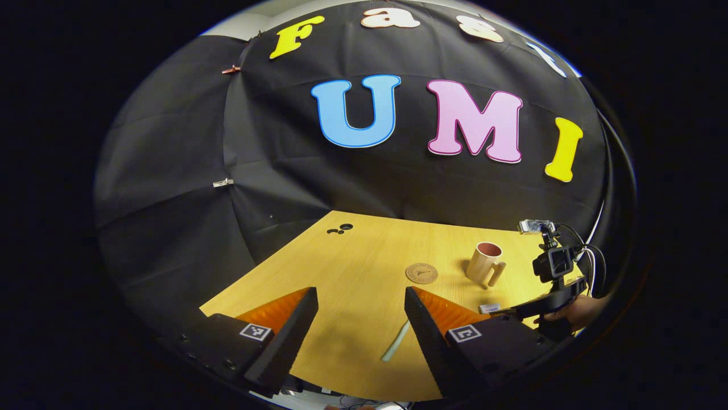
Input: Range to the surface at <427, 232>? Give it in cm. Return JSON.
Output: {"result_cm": 67.5}
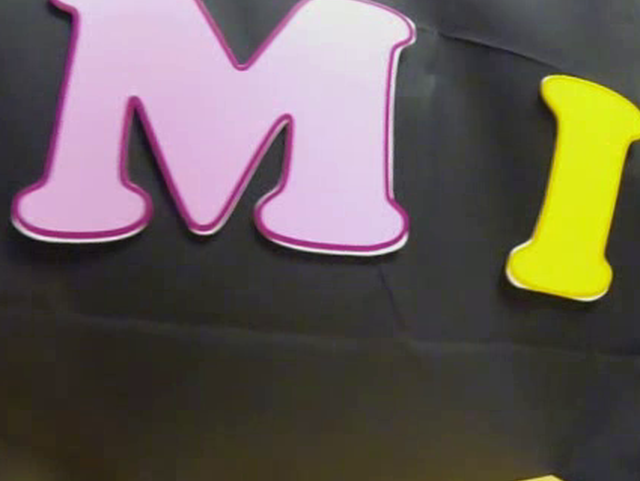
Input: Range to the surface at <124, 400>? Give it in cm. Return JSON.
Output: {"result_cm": 41.7}
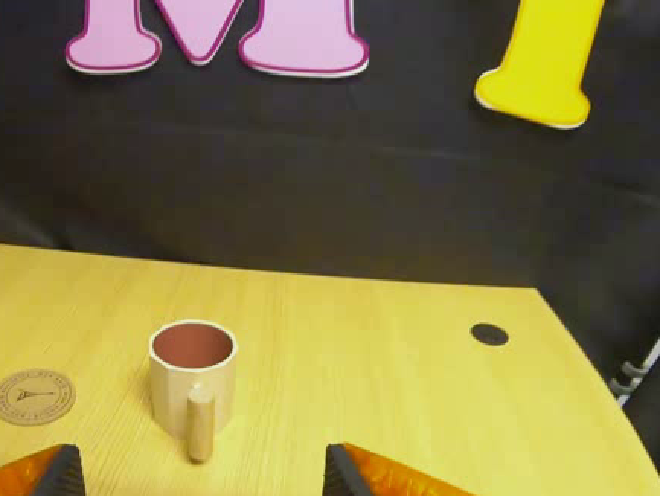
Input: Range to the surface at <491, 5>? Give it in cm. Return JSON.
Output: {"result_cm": 50.7}
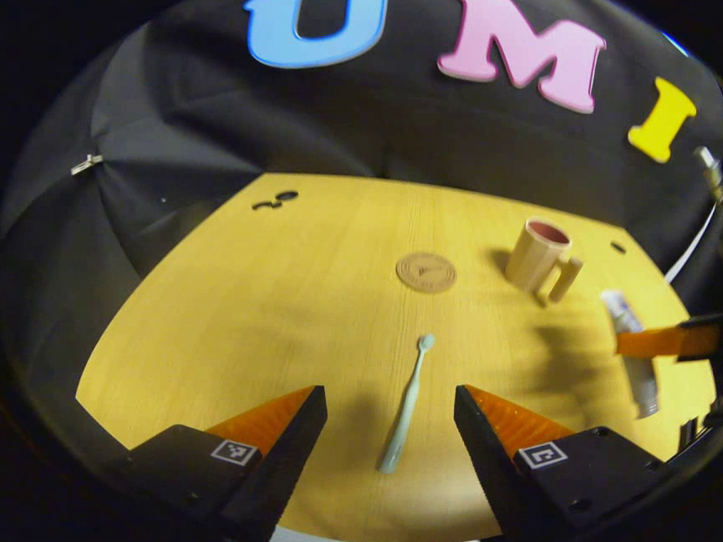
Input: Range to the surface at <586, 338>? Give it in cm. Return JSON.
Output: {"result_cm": 27.1}
